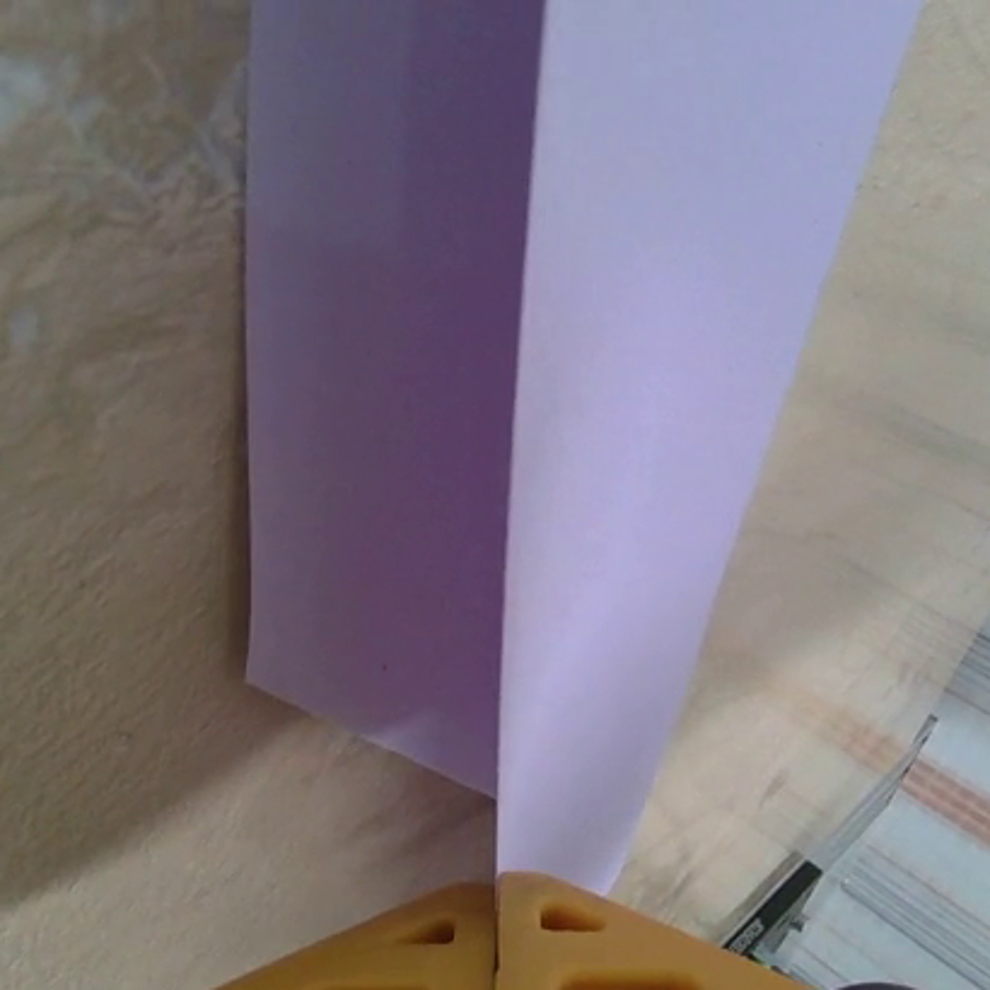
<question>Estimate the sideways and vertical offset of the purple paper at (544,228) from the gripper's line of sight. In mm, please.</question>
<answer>3 to the right and 65 up</answer>
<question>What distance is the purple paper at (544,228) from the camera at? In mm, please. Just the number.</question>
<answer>63</answer>
